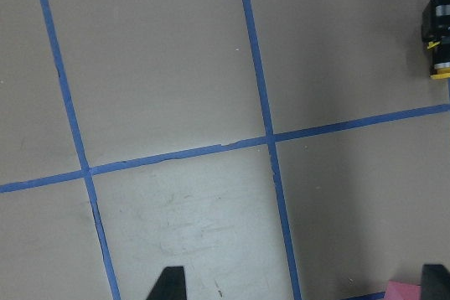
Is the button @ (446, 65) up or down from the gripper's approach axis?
It's up in the gripper's frame.
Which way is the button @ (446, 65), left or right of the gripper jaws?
Looks like right.
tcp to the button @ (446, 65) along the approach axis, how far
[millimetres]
The button @ (446, 65) is 332 millimetres ahead.
